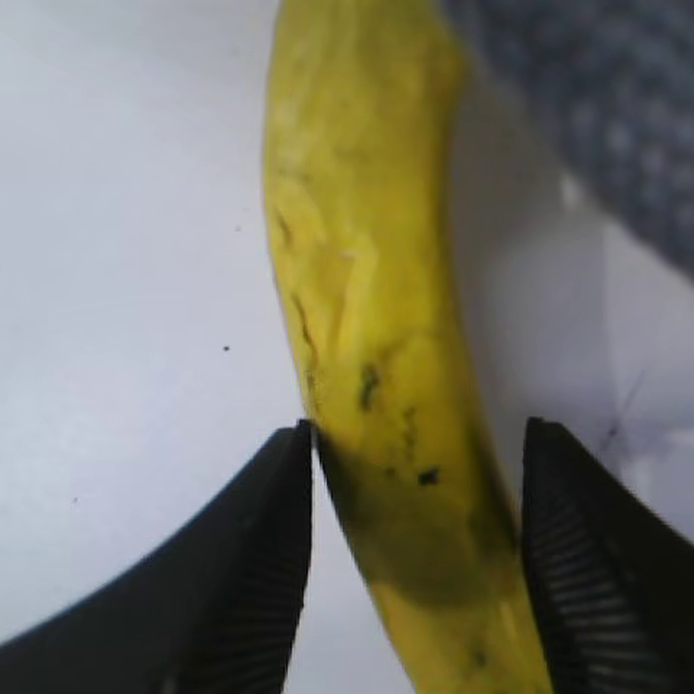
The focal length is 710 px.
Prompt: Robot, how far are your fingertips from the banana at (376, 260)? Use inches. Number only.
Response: 1.5

